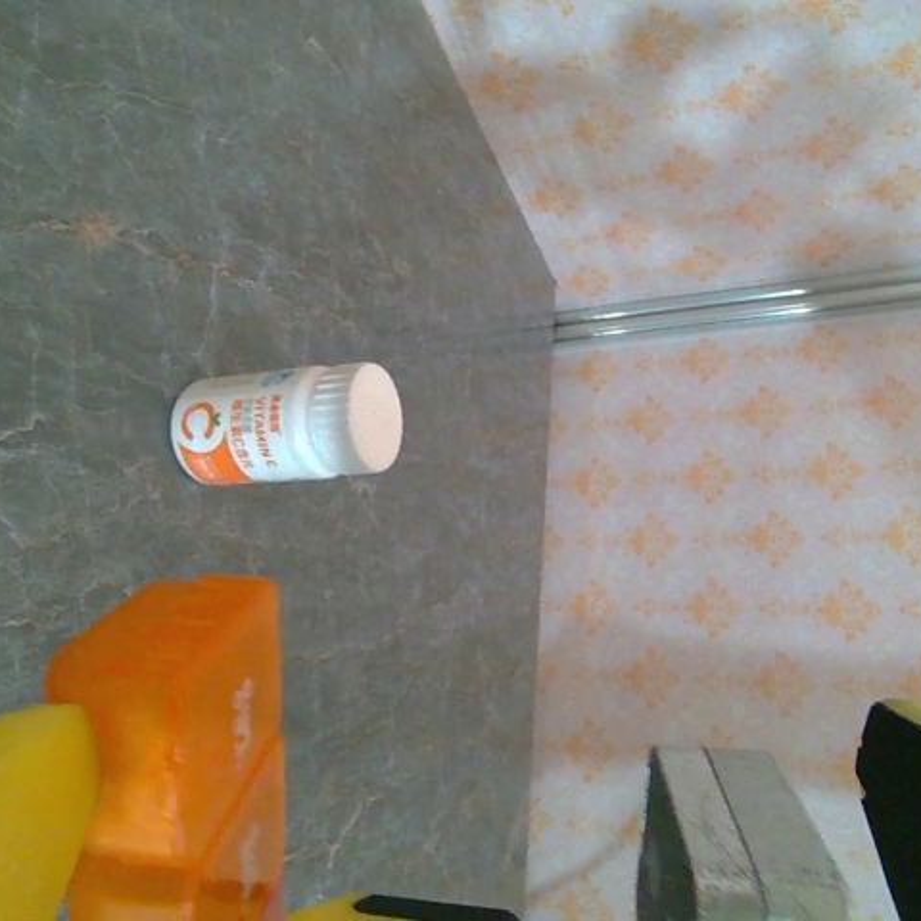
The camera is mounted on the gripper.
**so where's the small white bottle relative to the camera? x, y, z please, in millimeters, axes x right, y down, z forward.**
(-61, -14, 270)

